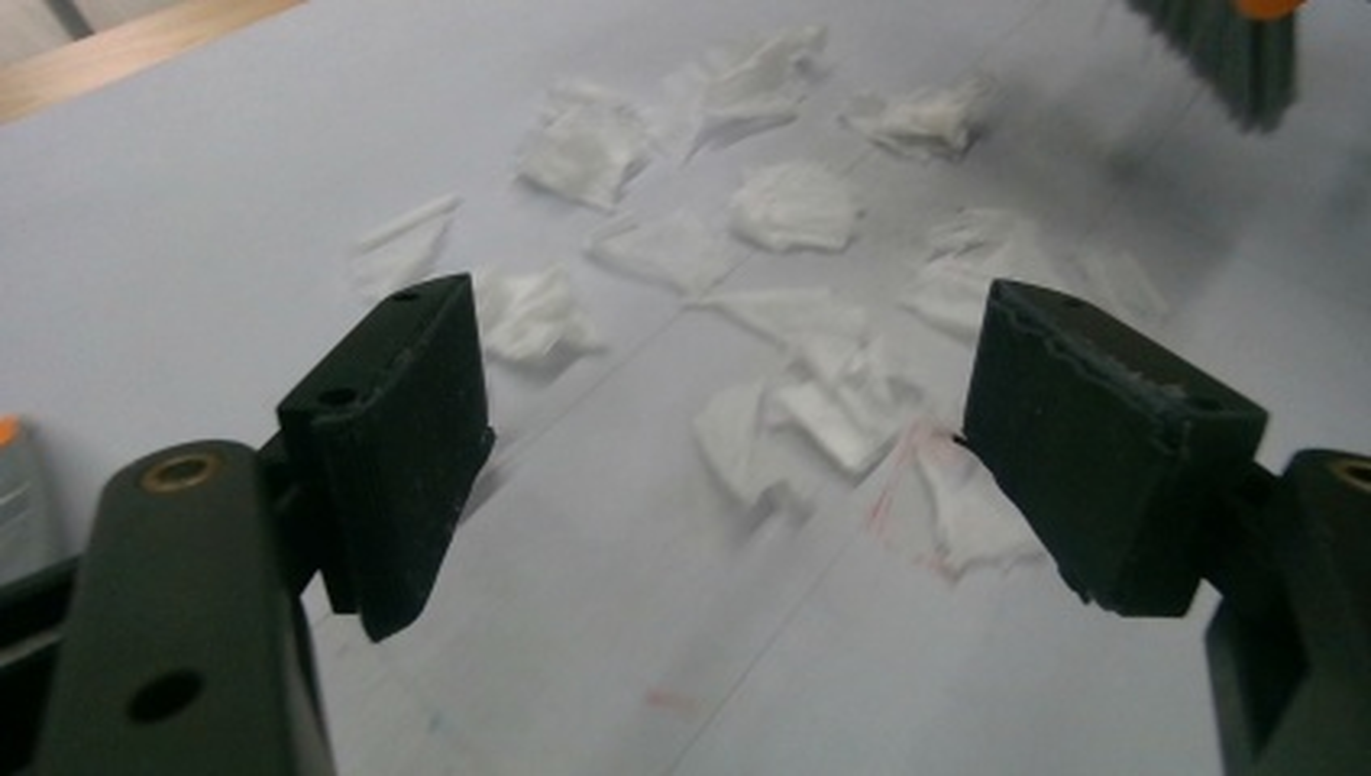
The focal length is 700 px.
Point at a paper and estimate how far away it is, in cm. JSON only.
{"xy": [396, 250], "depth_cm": 26.4}
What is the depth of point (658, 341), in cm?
24.0
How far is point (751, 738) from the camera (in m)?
0.168
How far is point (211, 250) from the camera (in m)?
0.263
